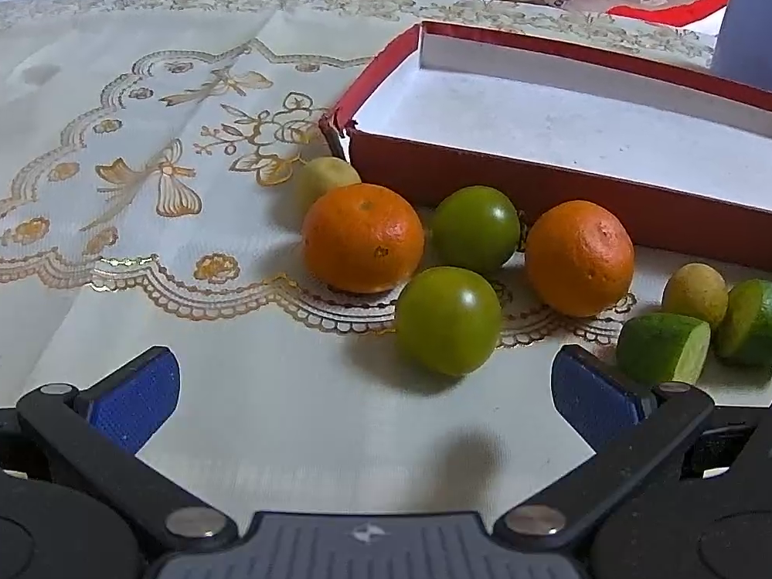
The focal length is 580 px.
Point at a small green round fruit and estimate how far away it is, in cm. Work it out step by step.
Pixel: (447, 314)
Edge pixels: (448, 267), (448, 374)
Span in the image = 374 − 267 = 107 px
Real span ≈ 3.4 cm
Depth = focal length × real span / span in the image = 580 × 3.4 / 107 = 18.4 cm
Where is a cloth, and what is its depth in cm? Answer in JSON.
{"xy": [35, 192], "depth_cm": 25.6}
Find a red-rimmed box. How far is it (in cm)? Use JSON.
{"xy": [709, 168], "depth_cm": 31.1}
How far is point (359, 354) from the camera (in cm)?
18.9
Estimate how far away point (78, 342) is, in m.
0.177
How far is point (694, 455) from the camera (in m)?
0.083
